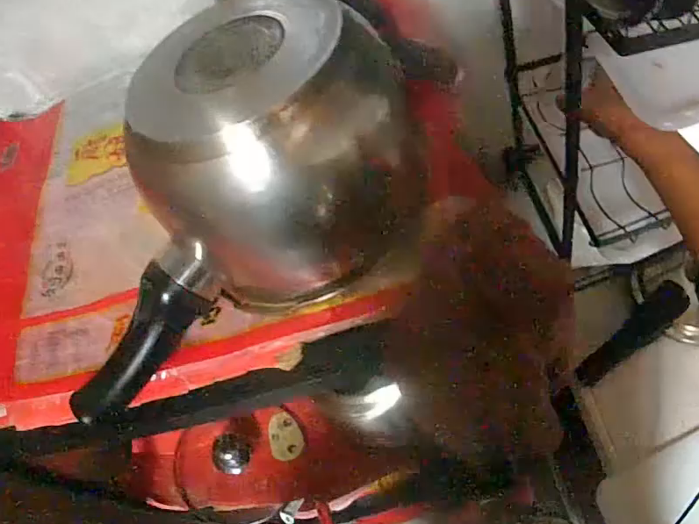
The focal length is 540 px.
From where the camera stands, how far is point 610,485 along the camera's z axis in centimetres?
54.8

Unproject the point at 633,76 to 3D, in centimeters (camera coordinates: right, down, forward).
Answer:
(18.7, -12.1, 30.6)

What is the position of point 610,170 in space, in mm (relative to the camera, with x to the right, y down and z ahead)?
(266, -91, 499)

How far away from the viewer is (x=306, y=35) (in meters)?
0.269

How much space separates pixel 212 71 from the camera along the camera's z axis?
0.276m

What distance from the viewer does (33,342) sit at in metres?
0.373

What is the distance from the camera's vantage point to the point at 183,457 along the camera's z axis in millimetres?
629

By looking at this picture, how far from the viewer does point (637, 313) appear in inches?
24.96

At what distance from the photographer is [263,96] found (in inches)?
10.28

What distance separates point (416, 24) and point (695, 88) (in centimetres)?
32.7

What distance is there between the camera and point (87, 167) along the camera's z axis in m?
0.466

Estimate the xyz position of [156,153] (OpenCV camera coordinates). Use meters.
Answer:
(-0.107, -0.057, 0.278)

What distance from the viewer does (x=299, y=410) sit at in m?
0.670
